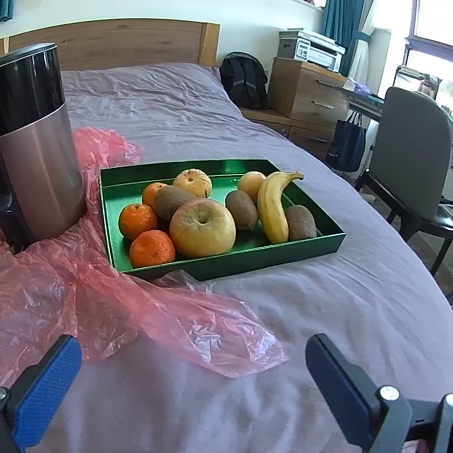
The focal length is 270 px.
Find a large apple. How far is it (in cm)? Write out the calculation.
Location: (202, 228)
Endpoints: (170, 233), (234, 222)
Size in pixels = sqrt((234 - 170)^2 + (233 - 222)^2) = 65 px
Actual size ≈ 6.4 cm
Depth = focal length * actual size / size in pixels = 270 * 6.4 / 65 = 26.6 cm
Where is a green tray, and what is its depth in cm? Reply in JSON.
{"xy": [122, 184], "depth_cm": 39.5}
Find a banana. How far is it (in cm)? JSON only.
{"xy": [270, 208], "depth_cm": 32.3}
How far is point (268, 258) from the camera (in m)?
0.285
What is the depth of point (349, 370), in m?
0.075
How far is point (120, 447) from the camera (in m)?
0.136
